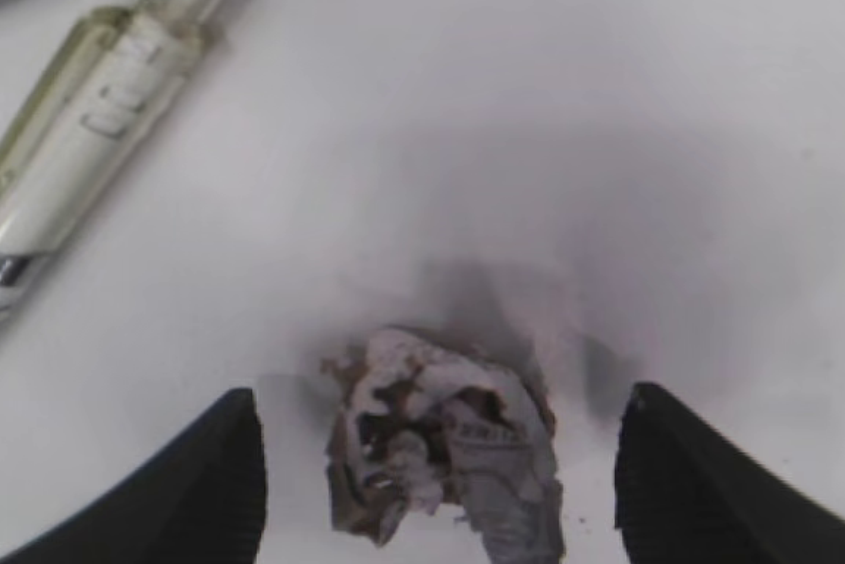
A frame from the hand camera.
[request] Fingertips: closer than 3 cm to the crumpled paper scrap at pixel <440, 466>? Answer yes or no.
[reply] yes
